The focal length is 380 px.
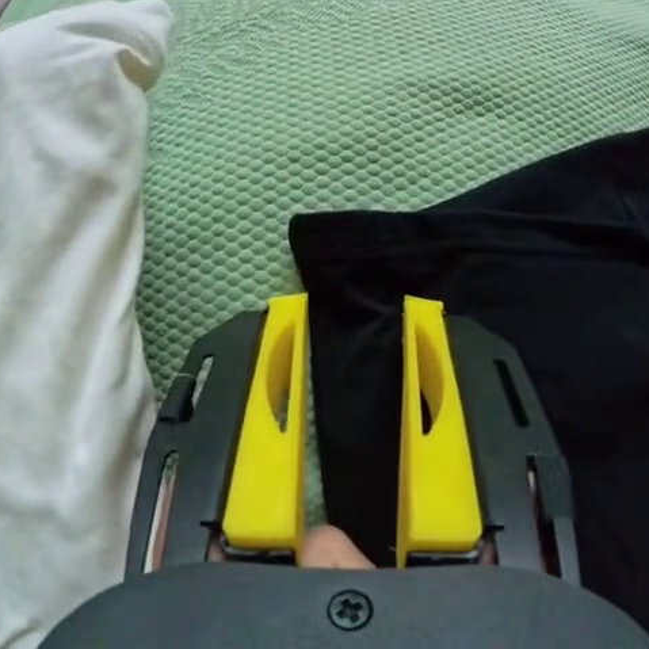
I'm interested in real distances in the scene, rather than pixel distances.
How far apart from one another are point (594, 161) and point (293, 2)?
25.9cm

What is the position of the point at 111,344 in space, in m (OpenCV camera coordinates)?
(-0.081, 0.008, 0.134)

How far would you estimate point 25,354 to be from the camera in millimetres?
125

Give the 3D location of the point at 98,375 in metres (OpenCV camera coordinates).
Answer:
(-0.086, 0.019, 0.131)

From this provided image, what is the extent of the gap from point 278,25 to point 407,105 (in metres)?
0.13

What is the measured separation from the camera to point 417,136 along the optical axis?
215mm

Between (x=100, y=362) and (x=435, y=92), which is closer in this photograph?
(x=100, y=362)

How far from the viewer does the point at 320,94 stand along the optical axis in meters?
0.22

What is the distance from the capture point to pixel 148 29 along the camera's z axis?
0.438 feet

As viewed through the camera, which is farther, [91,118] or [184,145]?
[184,145]

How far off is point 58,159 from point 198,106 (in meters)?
0.13

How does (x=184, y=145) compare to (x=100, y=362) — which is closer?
(x=100, y=362)

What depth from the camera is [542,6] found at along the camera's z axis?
0.23 metres

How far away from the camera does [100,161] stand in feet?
0.43

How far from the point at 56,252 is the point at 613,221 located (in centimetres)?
30.3

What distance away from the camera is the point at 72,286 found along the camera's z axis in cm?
12.9

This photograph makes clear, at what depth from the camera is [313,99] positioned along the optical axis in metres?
0.22

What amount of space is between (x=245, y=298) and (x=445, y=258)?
11.4 cm

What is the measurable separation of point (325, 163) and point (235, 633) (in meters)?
0.22

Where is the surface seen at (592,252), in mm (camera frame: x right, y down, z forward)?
(168, -46, 200)

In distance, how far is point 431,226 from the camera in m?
0.21
